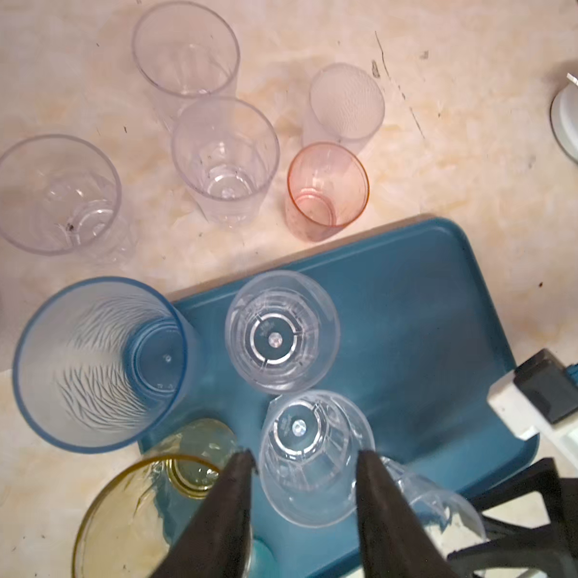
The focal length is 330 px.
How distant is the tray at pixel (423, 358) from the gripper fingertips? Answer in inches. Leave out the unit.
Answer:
11.6
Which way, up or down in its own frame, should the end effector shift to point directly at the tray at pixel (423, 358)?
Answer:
down
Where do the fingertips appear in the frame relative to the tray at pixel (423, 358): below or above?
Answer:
below
